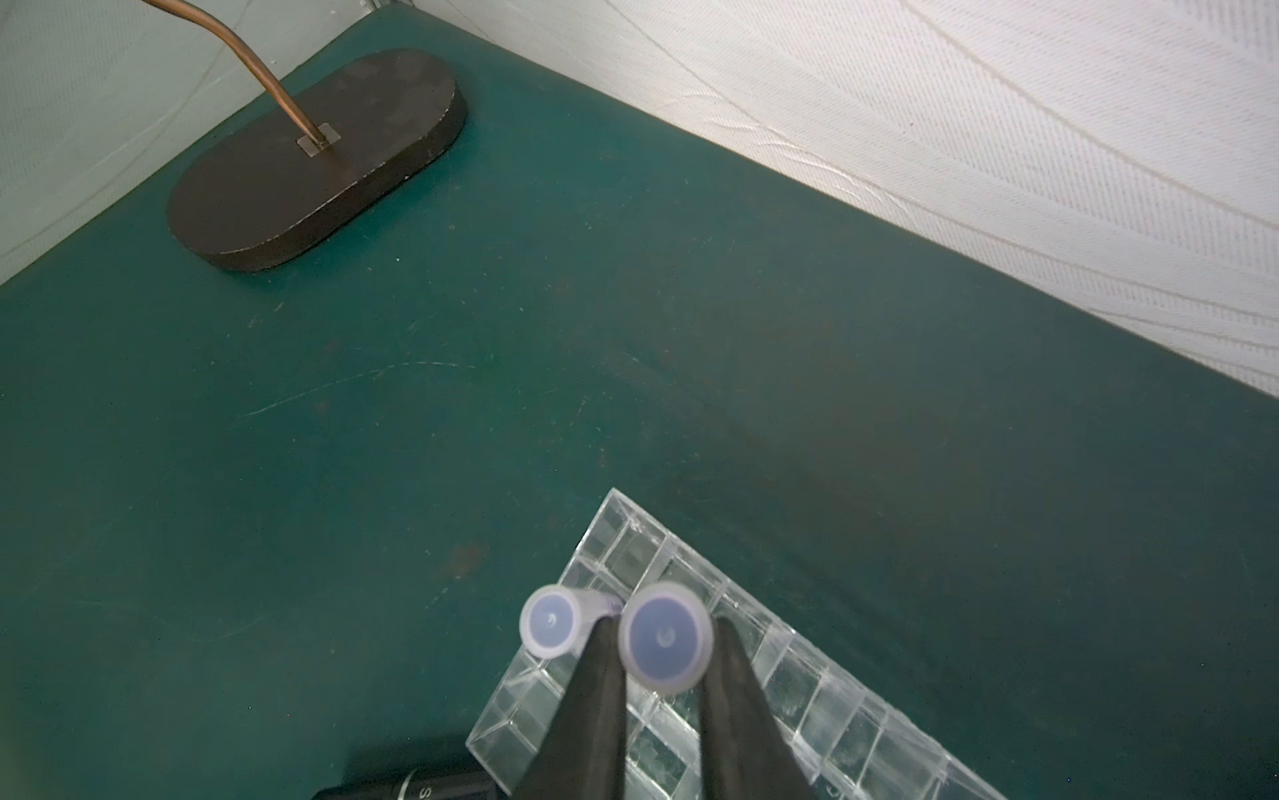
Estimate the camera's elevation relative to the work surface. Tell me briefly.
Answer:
It's 22.9 centimetres up.
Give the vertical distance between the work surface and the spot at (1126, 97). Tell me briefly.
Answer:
It's 8.1 centimetres up.
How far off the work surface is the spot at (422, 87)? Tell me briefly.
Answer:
It's 2.1 centimetres up.
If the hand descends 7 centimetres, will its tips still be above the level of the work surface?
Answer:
Yes.
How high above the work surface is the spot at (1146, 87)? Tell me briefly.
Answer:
It's 8.6 centimetres up.
